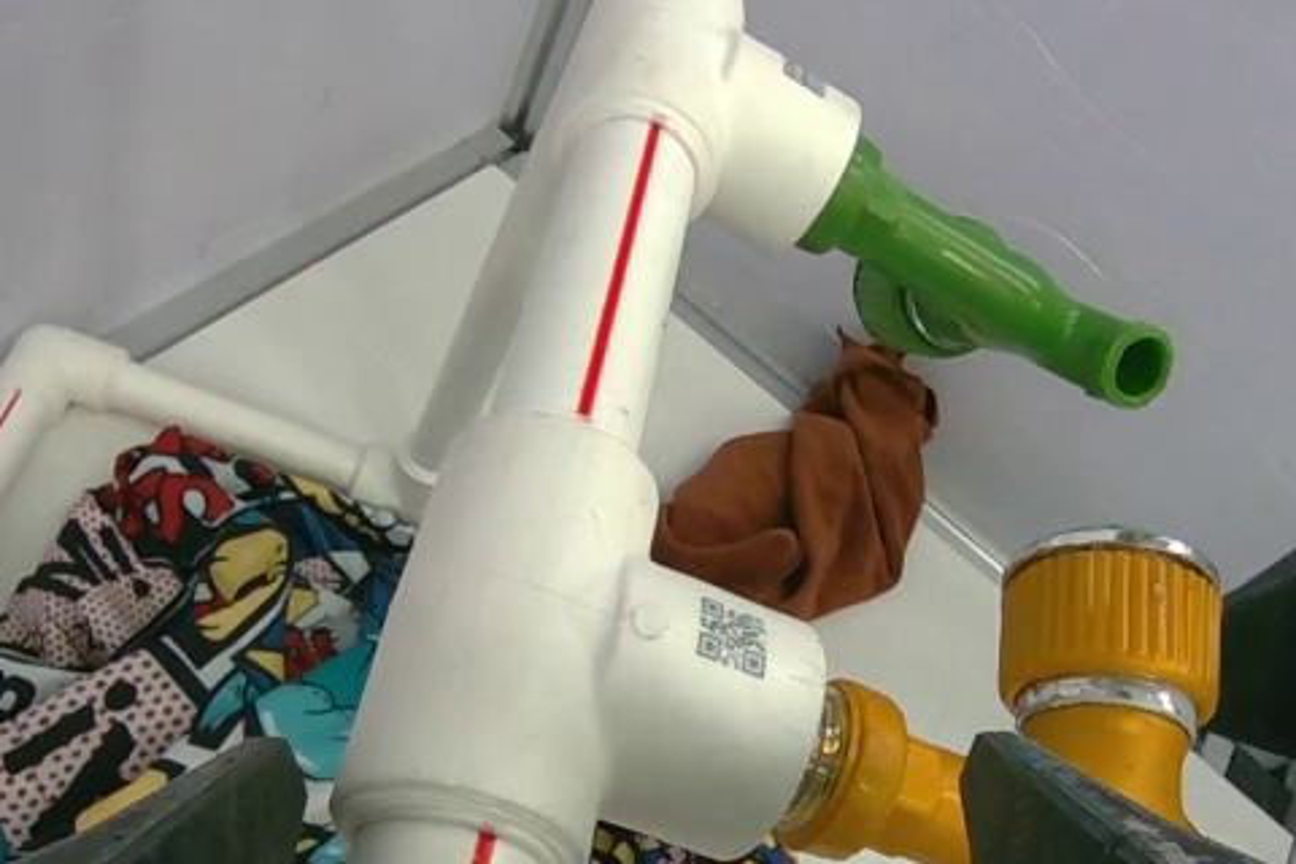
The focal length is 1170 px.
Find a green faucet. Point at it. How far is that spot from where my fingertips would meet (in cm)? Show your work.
Where the fingertips would meet: at (629, 753), depth ≈ 14.9 cm
Green faucet: at (957, 295), depth ≈ 26.8 cm
Forward = object depth - fingertip depth = 26.8 - 14.9 = 11.9 cm
Right of the fingertips ≈ 7.4 cm
Down from the fingertips ≈ -9.0 cm
Straight-line distance = √(forward² + right² + down²) = √(11.9² + 7.4² + (-9.0)²) = 16.7 cm
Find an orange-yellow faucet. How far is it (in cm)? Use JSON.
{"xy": [1108, 592], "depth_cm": 20.6}
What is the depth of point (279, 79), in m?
0.610
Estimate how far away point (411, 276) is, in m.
0.717
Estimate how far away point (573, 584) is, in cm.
15.4
